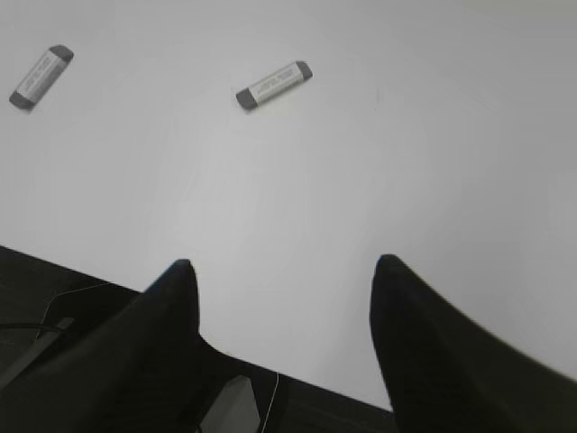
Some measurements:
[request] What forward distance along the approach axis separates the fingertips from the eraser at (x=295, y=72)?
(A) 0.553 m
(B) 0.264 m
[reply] (B) 0.264 m
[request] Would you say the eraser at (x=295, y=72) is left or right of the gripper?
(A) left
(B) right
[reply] (B) right
